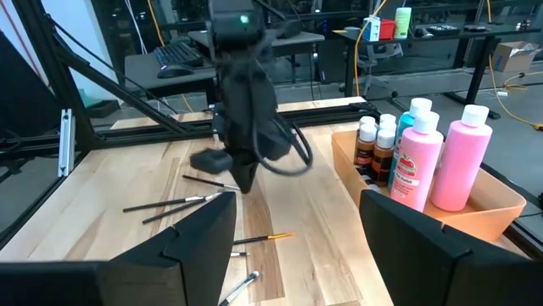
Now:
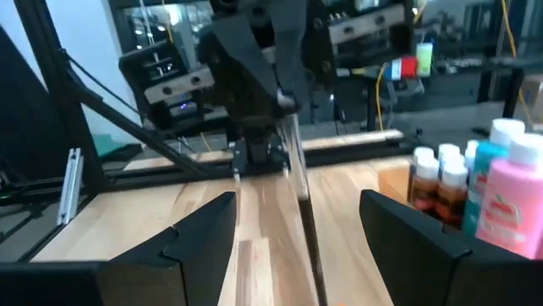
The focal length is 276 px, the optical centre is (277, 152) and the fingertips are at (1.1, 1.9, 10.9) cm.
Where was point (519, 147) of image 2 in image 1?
[420, 121]
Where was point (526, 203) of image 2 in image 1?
[420, 159]
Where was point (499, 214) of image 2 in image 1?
[404, 167]
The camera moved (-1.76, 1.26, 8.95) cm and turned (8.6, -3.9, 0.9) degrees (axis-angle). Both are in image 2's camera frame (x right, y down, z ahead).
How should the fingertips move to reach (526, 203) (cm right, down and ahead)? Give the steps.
Match in image 1: (420, 159)
Lens distortion: small
With the camera's turn undone = (420, 159) rotated by (-8.6, 3.9, -0.9) degrees = (448, 200)
Parallax in x = 448 − 526 = -78 px
Pixels from centre = 448 − 277 = 171 px
Depth = (focal length × move right − pixels from centre × move ahead) ÷ parallax = (276 × (-1.76) − 171 × 8.95) ÷ (-78) = (-485.76 − 1530.45) ÷ (-78) = -2016.21 ÷ (-78) = 25.8 cm
Right of the camera ≈ 23.6 cm
Down from the camera ≈ 4.9 cm
Offset = (right, down, depth) − fingertips = (23.6, 4.9, 25.8) − (1.1, 1.9, 10.9) = (22.5, 3.0, 14.9) cm
Is that point where the fingertips would close? no
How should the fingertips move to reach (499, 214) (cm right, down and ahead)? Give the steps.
Match in image 1: (404, 167)
Lens distortion: small
With the camera's turn undone = (404, 167) rotated by (-8.6, 3.9, -0.9) degrees = (431, 208)
Parallax in x = 431 − 499 = -68 px
Pixels from centre = 431 − 277 = 154 px
Depth = (focal length × move right − pixels from centre × move ahead) ÷ parallax = (276 × (-1.76) − 154 × 8.95) ÷ (-68) = (-485.76 − 1378.3) ÷ (-68) = -1864.06 ÷ (-68) = 27.4 cm
Right of the camera ≈ 22.4 cm
Down from the camera ≈ 6.3 cm
Offset = (right, down, depth) − fingertips = (22.4, 6.3, 27.4) − (1.1, 1.9, 10.9) = (21.3, 4.4, 16.5) cm
Is that point where the fingertips would close? no
